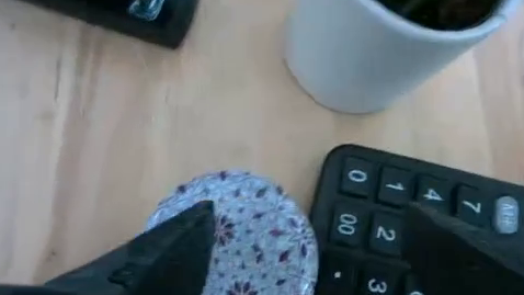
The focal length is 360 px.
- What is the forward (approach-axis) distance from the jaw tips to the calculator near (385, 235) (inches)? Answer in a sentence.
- Along the gripper's pointing direction, the calculator near (385, 235) lies ahead of the fingertips by 1.3 in.
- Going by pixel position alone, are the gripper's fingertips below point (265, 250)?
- No.
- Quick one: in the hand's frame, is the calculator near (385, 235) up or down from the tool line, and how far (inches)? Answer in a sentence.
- In the end effector's frame, the vertical correction needed to align with the calculator near (385, 235) is 1.1 in down.
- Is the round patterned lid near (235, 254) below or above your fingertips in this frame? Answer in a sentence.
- The round patterned lid near (235, 254) appears below the fingertips in the frame.
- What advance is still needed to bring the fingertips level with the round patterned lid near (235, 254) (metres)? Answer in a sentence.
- In the pointing direction, the distance still to close between the jaws and the round patterned lid near (235, 254) is 0.011 m.
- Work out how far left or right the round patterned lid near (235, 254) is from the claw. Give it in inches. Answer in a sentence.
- Measured sideways from the fingers, the position of the round patterned lid near (235, 254) is 0.8 in left.
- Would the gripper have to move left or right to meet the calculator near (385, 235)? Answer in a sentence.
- To grasp the calculator near (385, 235), the jaws have to slide right.
